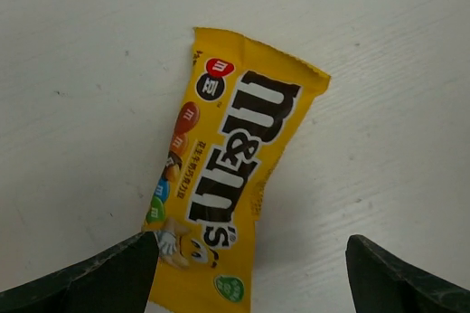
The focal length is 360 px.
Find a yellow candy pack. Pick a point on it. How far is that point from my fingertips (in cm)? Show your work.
Where the fingertips would meet: pixel (249, 242), depth ≈ 14.9 cm
Yellow candy pack: pixel (249, 94), depth ≈ 15.0 cm
Forward = object depth - fingertip depth = 15.0 - 14.9 = 0.1 cm
Right of the fingertips ≈ 0.0 cm
Down from the fingertips ≈ -6.2 cm
Distance = sqrt(forward^2 + right^2 + down^2) = sqrt(0.1^2 + 0.0^2 + (-6.2)^2) = 6.2 cm
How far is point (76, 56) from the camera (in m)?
0.162
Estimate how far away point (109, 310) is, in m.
0.107
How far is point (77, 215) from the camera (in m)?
0.175
